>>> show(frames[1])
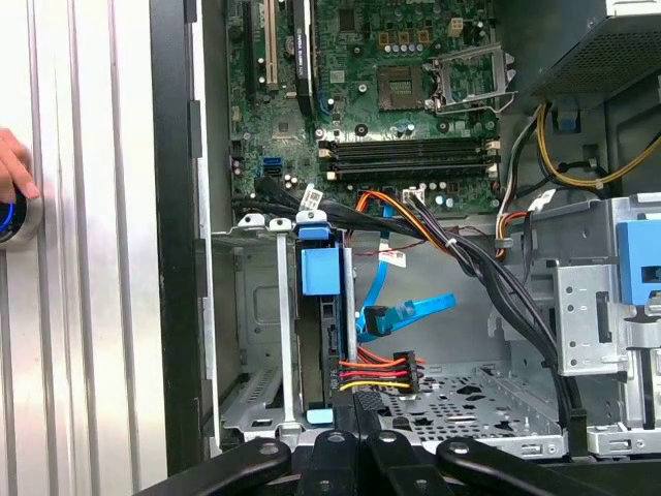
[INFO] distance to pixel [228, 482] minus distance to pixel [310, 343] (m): -0.141
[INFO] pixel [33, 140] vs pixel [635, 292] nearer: pixel [635, 292]
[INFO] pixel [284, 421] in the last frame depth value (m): 0.234
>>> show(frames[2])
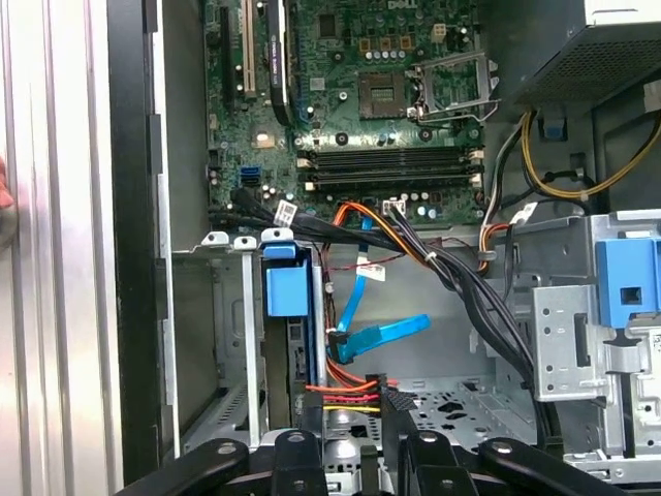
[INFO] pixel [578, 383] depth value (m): 0.216
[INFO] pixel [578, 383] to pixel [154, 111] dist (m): 0.267
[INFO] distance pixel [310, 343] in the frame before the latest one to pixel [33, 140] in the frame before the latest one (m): 0.361
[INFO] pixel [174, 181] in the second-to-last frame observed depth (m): 0.217
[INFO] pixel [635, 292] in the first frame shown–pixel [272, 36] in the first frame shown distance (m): 0.336
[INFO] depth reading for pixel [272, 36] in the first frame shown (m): 0.363
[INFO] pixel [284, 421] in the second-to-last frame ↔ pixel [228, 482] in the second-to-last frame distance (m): 0.145
